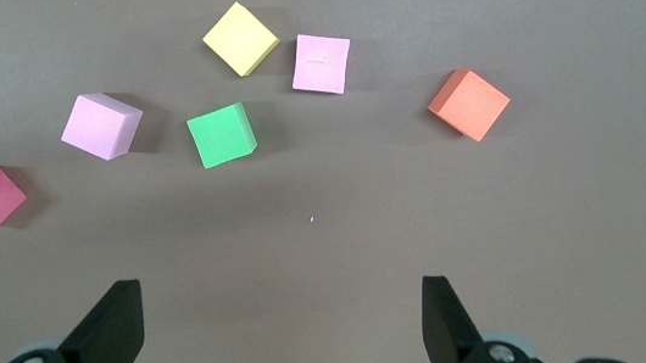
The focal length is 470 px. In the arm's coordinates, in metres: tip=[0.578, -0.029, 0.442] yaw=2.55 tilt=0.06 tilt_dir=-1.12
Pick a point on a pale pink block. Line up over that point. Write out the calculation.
Pale pink block: at (319, 63)
Spot straight below the gripper: (320, 130)
Error right in the image: about 0.003 m
Error up in the image: about 0.084 m
Image right, in the arm's axes = (cos(yaw), sin(yaw)) = (cos(2.55), sin(2.55)) = (-0.830, 0.558)
Image up, in the arm's axes = (-sin(yaw), cos(yaw)) = (-0.558, -0.830)
Move = error right * image right + error up * image up = 0.003 * (-0.830, 0.558) + 0.084 * (-0.558, -0.830) = (-0.049, -0.068) m
New position = tip + move = (0.578, -0.029) + (-0.049, -0.068) = (0.529, -0.097) m
Distance to move = sqrt((-0.049)^2 + (-0.068)^2) = 0.084 m
Lined up before moving (within 0.02 m)? 0.084 >= 0.02, so no
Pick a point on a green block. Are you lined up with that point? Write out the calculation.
Green block: at (222, 133)
Spot straight below the gripper: (320, 130)
Error right in the image: about -0.112 m
Error up in the image: about 0.004 m
Image right, in the arm's axes = (cos(yaw), sin(yaw)) = (cos(2.55), sin(2.55)) = (-0.830, 0.558)
Image up, in the arm's axes = (-sin(yaw), cos(yaw)) = (-0.558, -0.830)
Move = error right * image right + error up * image up = -0.112 * (-0.830, 0.558) + 0.004 * (-0.558, -0.830) = (0.091, -0.066) m
New position = tip + move = (0.578, -0.029) + (0.091, -0.066) = (0.669, -0.095) m
Distance to move = sqrt(0.091^2 + (-0.066)^2) = 0.112 m
Lined up (within 0.02 m)? 0.112 >= 0.02, so no
